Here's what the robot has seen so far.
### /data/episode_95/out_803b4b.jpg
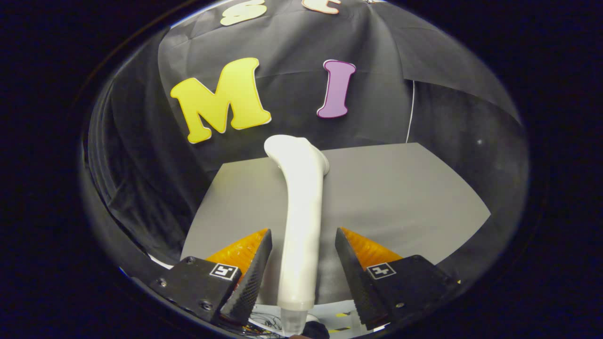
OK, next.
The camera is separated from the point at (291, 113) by 0.545 meters.
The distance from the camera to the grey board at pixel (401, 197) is 0.181 meters.
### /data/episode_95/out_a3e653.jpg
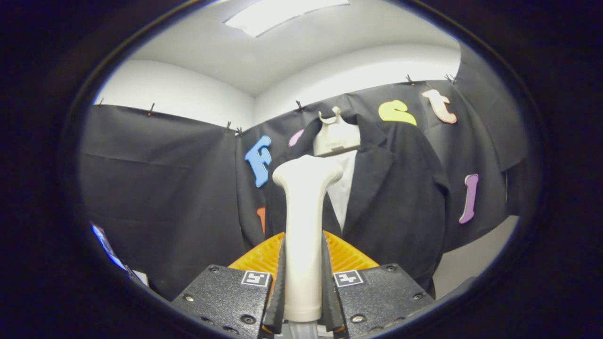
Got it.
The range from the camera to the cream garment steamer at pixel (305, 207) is 0.134 meters.
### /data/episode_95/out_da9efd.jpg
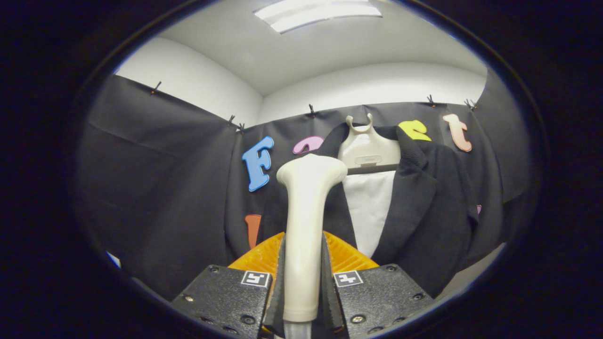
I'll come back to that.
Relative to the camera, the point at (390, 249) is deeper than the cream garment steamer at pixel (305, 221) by 0.025 meters.
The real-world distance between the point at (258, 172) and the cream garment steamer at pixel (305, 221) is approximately 0.725 meters.
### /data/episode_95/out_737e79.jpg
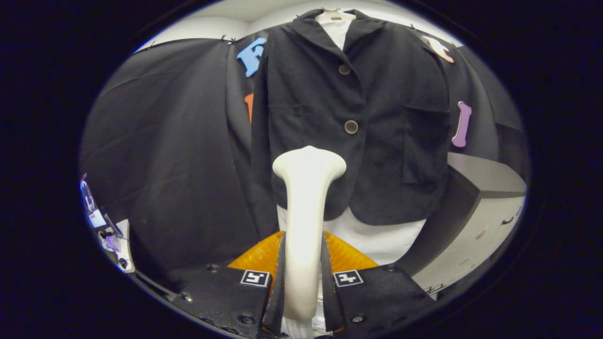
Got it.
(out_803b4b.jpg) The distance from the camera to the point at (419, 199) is 0.169 meters.
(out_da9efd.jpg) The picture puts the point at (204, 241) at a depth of 0.604 meters.
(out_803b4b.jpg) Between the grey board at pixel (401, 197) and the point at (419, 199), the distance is 0.032 meters.
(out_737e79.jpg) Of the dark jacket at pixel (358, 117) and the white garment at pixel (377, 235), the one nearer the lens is the dark jacket.
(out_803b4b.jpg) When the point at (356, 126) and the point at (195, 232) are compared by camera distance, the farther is the point at (356, 126).
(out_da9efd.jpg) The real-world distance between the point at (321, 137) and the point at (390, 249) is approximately 0.752 meters.
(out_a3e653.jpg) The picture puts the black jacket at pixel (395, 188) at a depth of 0.244 meters.
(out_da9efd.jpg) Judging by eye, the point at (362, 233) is 0.185 meters from the camera.
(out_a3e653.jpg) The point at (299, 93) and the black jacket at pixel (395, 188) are 1.536 meters apart.
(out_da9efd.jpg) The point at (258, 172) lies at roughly 0.800 meters from the camera.
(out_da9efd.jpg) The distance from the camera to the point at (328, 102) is 1.237 meters.
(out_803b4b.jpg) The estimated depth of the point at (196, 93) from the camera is 0.398 meters.
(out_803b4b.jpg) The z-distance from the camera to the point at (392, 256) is 0.077 meters.
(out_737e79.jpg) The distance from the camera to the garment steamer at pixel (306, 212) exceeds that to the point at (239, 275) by 0.072 meters.
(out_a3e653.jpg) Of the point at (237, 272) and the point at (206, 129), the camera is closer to the point at (237, 272).
